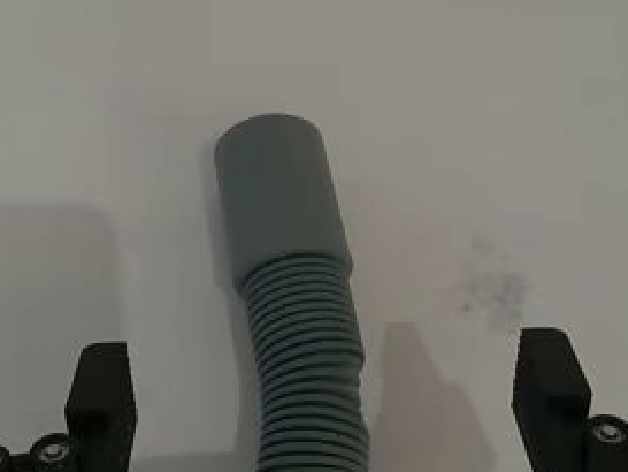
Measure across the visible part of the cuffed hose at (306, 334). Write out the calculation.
Real size ≈ 2.3 cm
Opposite edges: (249, 337), (359, 332)
Size in the image = √((359 - 249)² + (337 - 332)²) = 110 px
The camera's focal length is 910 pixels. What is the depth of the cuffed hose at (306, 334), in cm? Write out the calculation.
Distance from the camera = focal length × real size / size in the image = 910 × 2.3 / 110 = 19.0 cm
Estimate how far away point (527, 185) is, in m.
0.24
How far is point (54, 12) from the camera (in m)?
0.24
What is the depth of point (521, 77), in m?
0.25
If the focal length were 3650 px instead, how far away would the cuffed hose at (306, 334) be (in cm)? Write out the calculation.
Distance from the camera = focal length × real size / size in the image = 3650 × 2.3 / 110 = 76.3 cm
